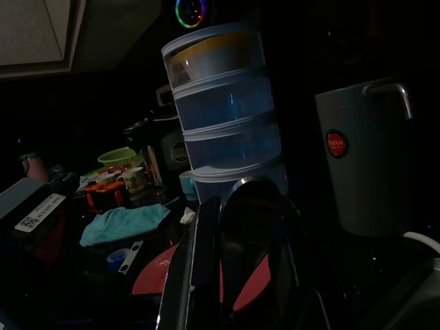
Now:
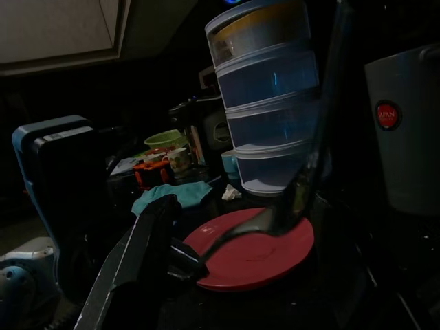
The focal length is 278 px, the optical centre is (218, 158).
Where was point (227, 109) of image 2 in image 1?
[184, 132]
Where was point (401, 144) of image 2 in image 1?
[349, 171]
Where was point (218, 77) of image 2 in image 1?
[176, 99]
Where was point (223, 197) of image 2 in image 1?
[181, 221]
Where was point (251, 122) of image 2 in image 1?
[209, 145]
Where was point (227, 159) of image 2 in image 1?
[185, 181]
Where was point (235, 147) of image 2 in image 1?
[193, 169]
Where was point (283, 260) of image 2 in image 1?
[243, 291]
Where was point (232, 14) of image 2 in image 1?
[188, 39]
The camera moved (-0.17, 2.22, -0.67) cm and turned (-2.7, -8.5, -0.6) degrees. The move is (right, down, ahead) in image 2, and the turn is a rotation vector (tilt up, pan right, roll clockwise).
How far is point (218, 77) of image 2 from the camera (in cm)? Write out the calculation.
Same point in image 1: (176, 99)
Lens distortion: small
Corrected for the turn = (176, 99) rotated by (2.7, 8.5, 0.6) degrees = (218, 86)
Disparity in y = 86 - 77 = 9 px, too small to triangulate
Depth by eye ≈ 62.2 cm
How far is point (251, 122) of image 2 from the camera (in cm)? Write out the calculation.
Same point in image 1: (209, 145)
Lens distortion: small
Corrected for the turn = (209, 145) rotated by (2.7, 8.5, 0.6) degrees = (251, 132)
Disparity in y = 132 - 122 = 10 px
Pixels from centre = 132 - 158 = -26 px
Depth = (focal length × move down - pixels from centre × move ahead) / disparity = (278 × 2.22 - (-26) × (-0.67)) / 10 = (617.16 - 17.42) / 10 = 599.74 / 10 = 60.0 cm
